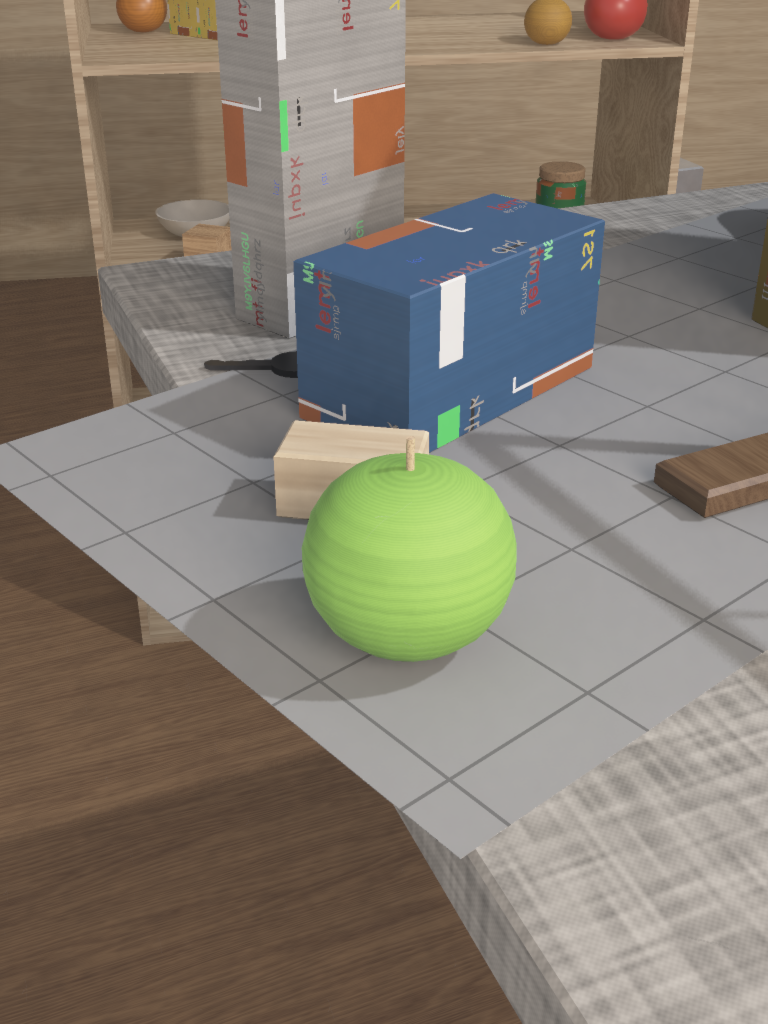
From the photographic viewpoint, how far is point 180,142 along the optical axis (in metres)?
3.234

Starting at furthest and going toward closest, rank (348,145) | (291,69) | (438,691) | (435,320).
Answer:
(348,145) → (291,69) → (435,320) → (438,691)

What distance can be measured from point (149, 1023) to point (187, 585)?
106.7cm

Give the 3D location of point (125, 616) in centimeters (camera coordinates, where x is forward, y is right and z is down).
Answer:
(197.9, -41.8, 16.9)

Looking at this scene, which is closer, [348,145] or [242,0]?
[242,0]

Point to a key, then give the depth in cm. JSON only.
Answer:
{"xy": [274, 364], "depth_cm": 56.8}

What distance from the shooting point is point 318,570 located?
1.172ft

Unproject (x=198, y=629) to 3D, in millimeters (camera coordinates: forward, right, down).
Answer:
(394, -60, 38)

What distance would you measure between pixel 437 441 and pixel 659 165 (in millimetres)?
1335

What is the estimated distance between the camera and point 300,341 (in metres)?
0.506

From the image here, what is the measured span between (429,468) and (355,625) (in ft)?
0.167

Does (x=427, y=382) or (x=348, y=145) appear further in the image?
(x=348, y=145)

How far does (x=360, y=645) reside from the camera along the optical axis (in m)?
0.363

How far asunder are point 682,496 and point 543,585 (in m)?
0.079

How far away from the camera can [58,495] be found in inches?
18.48

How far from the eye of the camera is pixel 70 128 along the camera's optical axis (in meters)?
3.170

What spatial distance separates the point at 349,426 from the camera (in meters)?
0.459

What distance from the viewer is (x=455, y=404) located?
0.500 metres
